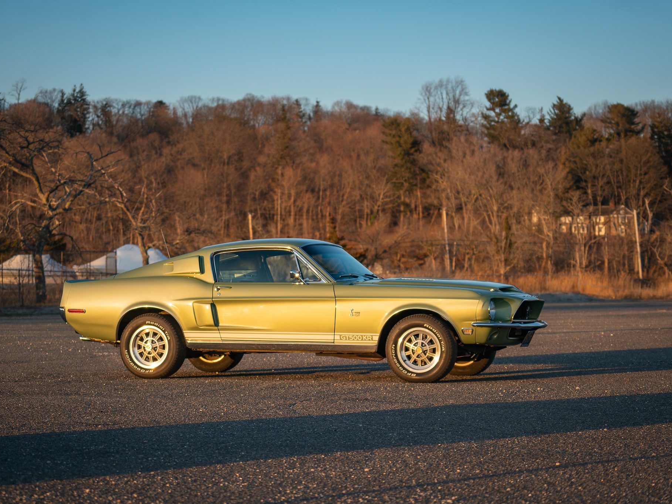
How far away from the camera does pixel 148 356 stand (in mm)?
9105

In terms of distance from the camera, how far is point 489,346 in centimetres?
871

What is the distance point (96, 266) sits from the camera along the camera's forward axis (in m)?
45.6

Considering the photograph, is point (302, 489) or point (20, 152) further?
point (20, 152)

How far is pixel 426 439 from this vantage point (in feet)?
18.1

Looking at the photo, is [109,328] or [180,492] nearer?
[180,492]

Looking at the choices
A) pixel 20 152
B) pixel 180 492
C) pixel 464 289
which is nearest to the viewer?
pixel 180 492

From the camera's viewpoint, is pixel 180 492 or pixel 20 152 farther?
pixel 20 152

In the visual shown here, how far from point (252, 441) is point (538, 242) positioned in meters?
58.4

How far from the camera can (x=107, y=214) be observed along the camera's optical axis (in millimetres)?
76096

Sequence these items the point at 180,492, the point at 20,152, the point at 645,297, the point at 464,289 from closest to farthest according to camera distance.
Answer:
the point at 180,492
the point at 464,289
the point at 20,152
the point at 645,297

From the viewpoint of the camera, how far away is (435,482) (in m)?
4.42

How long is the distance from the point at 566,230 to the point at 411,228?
1422 centimetres

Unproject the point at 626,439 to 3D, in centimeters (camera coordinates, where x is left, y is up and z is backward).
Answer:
(-218, -141, -552)

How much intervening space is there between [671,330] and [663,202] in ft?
209

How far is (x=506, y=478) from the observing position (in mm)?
4490

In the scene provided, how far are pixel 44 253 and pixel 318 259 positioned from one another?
37.3m

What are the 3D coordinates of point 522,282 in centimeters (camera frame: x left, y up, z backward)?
(-1086, -179, -4276)

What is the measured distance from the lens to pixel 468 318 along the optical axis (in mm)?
8271

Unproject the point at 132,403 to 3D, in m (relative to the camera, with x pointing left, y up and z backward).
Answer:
(2.01, -1.49, -7.13)

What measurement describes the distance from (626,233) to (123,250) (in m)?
42.4

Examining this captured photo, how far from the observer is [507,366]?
10465 mm

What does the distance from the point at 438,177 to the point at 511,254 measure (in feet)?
55.4
